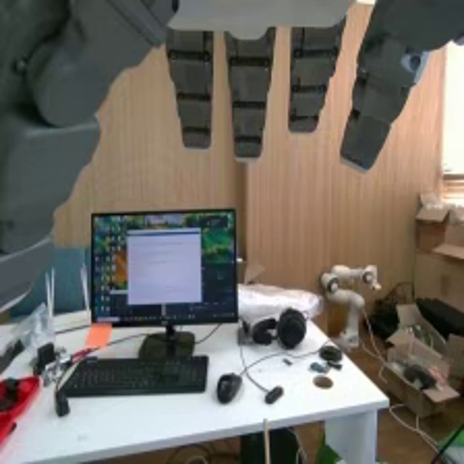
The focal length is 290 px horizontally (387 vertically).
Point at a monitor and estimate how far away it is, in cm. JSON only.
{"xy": [170, 270], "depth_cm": 104.6}
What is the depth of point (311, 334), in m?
1.159
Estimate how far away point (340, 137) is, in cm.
282.2
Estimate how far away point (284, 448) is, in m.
1.066
